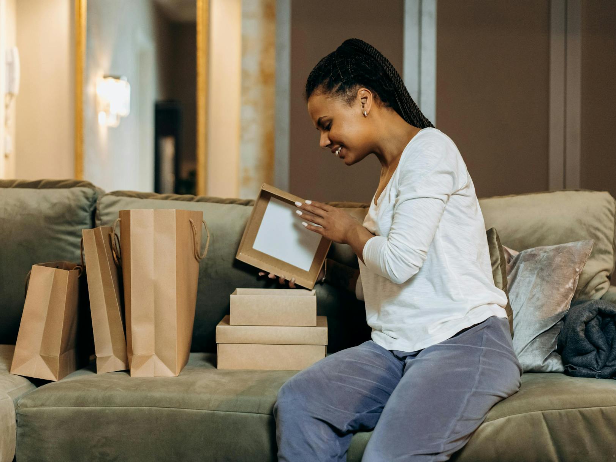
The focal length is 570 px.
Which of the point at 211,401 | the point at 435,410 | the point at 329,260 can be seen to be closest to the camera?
the point at 435,410

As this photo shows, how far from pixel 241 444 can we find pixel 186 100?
8.90ft

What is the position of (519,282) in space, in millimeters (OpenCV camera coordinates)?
(614, 150, 1643)

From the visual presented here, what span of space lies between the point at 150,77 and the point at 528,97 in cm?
236

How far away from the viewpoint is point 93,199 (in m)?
1.91

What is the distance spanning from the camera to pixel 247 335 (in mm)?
1558

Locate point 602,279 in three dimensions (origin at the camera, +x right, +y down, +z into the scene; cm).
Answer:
(90, 15, 173)

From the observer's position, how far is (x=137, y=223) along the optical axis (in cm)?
146

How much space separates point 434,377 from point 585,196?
1.05 metres

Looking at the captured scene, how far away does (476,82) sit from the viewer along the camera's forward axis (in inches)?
137

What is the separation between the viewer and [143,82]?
361cm

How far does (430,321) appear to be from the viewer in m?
1.26

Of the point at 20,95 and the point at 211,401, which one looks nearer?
the point at 211,401

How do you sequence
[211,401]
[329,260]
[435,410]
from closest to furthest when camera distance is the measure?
[435,410]
[211,401]
[329,260]

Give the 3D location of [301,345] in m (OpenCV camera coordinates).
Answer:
(-0.02, 0.31, 1.56)

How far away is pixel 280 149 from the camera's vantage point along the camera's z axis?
349 cm

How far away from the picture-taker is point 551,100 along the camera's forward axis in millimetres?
3449

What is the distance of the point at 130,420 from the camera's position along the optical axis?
130cm

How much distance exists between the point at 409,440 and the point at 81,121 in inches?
124

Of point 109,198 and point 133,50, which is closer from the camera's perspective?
point 109,198

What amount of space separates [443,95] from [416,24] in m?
0.46

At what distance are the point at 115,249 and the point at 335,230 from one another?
2.04 feet

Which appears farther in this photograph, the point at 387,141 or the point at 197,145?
the point at 197,145
